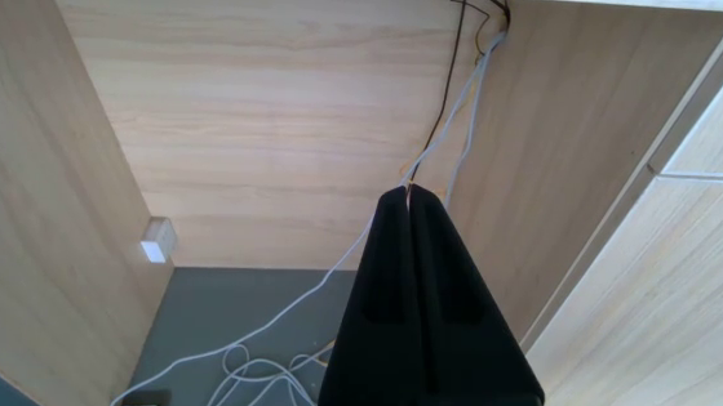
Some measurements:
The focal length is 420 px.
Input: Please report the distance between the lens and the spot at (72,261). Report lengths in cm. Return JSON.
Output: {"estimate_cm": 79.5}
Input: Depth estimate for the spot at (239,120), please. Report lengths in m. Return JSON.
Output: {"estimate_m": 0.879}
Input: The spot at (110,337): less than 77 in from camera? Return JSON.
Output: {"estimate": true}
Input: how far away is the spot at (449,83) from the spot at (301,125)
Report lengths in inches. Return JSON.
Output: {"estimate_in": 12.0}
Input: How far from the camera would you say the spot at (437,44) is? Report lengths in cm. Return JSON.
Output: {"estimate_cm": 75.7}
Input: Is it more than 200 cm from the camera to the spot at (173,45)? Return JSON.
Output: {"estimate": false}
